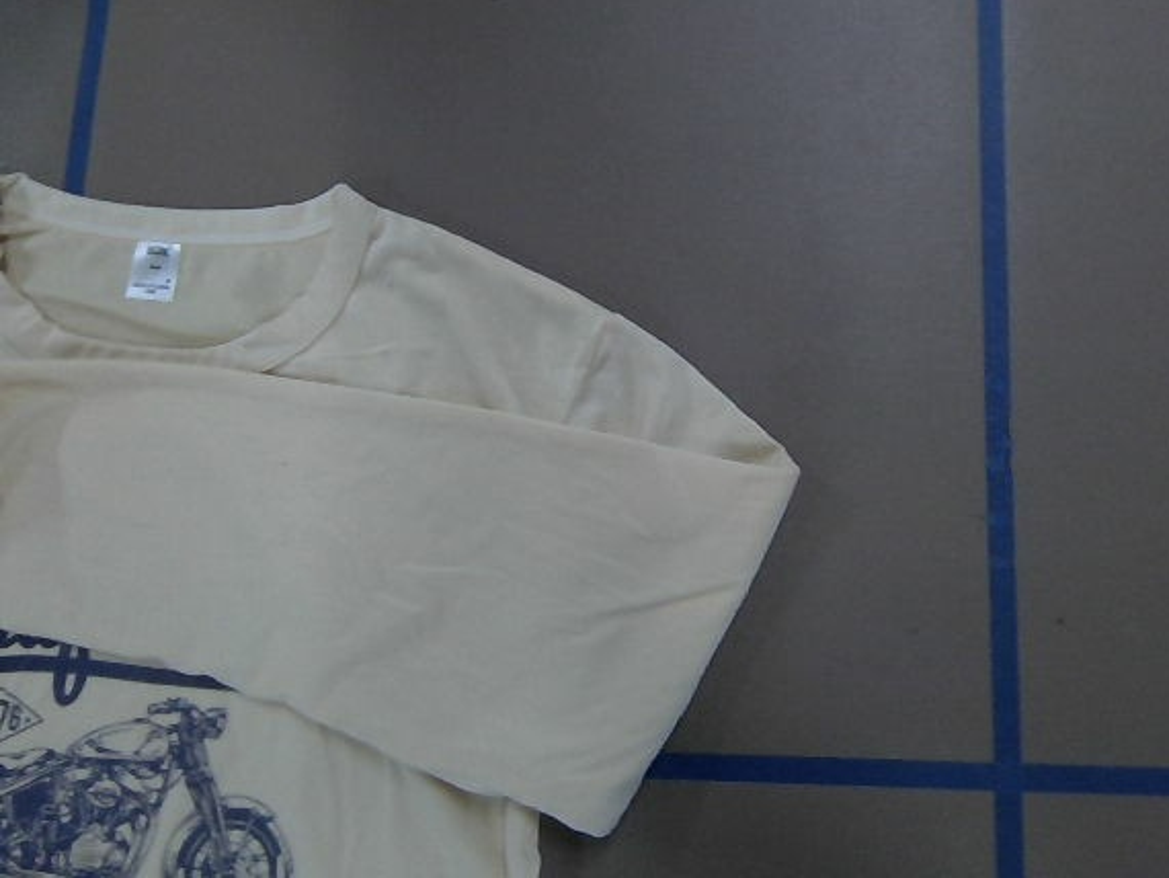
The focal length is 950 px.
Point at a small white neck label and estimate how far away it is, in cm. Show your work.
Pixel: (152, 282)
Edge pixels: (149, 299), (157, 242)
Size in the image = sqrt((157 - 149)^2 + (299 - 242)^2) = 58 px
Actual size ≈ 2.5 cm
Depth = focal length * actual size / size in the image = 950 * 2.5 / 58 = 40.9 cm
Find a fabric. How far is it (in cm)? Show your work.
Pixel: (380, 483)
Edge pixels: (218, 680), (453, 236)
Size in the image = sqrt((453 - 218)^2 + (680 - 236)^2) = 502 px
Actual size ≈ 20.2 cm
Depth = focal length * actual size / size in the image = 950 * 20.2 / 502 = 38.2 cm
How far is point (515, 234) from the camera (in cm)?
40.2
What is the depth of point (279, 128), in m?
0.419
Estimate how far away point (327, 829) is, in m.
0.364
